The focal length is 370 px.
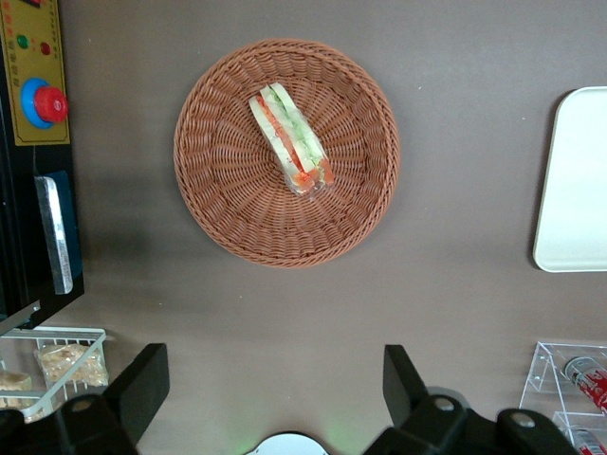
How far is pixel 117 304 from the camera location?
1.995 ft

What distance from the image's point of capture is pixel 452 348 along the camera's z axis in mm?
617

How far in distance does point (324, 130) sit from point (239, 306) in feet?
1.021

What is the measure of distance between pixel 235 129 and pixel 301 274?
23.9cm

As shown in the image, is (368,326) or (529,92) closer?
(529,92)

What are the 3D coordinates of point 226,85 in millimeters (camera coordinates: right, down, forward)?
(-102, -188, 470)

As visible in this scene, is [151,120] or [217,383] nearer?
[151,120]

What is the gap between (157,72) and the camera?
0.498 m

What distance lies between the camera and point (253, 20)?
47.6 cm

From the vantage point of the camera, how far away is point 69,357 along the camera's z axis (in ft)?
1.980

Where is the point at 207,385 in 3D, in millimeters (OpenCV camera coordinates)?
(-176, 272, 653)

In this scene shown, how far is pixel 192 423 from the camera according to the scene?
680mm

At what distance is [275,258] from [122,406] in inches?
15.94

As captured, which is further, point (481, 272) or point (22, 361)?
point (22, 361)

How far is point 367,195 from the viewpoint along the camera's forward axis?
1.673ft

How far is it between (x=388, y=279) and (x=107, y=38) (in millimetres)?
524

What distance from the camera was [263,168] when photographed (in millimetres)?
518

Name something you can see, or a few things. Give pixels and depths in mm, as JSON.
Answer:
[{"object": "cream tray", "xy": [573, 190], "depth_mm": 528}, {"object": "sandwich", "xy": [289, 141], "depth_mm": 427}, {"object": "round reddish-brown basket", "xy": [219, 190], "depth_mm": 532}]
